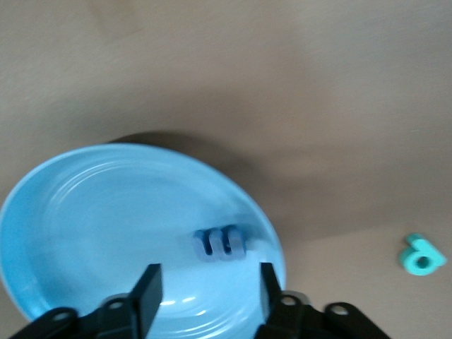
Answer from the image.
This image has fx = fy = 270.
the blue plate at (x=102, y=212) left/right of gripper = Left
wrist image vertical delta from the gripper's centerline to the blue plate at (x=102, y=212) = Up: 3.2cm
TCP to the blue plate at (x=102, y=212) along tool axis = 3.0cm
